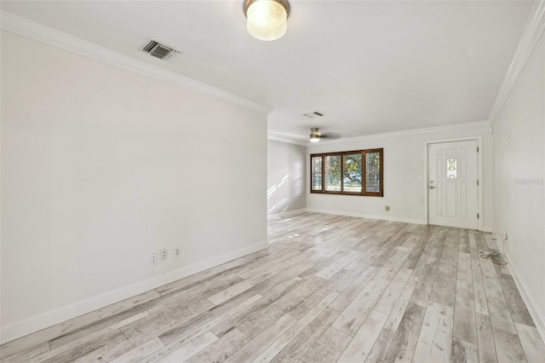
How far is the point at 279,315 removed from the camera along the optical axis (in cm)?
192

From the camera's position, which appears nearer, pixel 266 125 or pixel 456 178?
pixel 266 125

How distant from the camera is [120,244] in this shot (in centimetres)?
220

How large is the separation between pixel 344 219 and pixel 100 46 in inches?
234

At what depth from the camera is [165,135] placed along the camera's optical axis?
2.54 metres

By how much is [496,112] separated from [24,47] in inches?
246

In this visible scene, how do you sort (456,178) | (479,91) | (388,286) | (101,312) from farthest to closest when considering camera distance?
(456,178) → (479,91) → (388,286) → (101,312)

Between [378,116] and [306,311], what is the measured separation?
385 centimetres

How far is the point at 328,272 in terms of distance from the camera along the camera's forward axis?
9.12 ft

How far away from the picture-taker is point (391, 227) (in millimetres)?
5211

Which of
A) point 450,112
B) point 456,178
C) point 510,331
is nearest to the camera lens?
point 510,331

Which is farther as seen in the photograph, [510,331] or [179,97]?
[179,97]

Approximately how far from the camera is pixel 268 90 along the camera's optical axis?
308 cm

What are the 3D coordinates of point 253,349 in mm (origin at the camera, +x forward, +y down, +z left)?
(1542, 1176, 134)

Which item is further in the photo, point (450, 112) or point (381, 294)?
point (450, 112)

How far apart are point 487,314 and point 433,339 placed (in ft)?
2.44

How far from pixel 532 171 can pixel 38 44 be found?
435 centimetres

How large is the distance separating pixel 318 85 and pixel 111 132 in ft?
7.98

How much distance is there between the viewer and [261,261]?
3158mm

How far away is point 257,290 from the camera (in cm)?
235

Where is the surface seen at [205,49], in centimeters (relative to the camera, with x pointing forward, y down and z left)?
(212, -126, 64)

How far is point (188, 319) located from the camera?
188 centimetres

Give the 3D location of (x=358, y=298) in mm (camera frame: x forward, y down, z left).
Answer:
(2178, 1156, -854)
